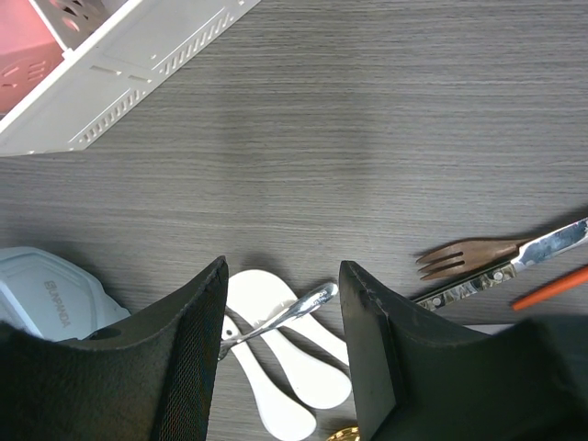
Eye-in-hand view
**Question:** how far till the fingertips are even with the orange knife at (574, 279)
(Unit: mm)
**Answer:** 48 mm

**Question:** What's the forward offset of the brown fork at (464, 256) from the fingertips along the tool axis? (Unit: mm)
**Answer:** 65 mm

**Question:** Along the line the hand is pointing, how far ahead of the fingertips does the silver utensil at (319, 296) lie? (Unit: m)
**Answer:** 0.05 m

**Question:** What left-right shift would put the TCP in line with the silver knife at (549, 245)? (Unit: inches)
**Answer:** 7 in to the right

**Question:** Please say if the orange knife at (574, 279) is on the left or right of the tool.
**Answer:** right

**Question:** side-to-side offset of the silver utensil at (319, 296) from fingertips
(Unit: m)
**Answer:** 0.02 m to the right

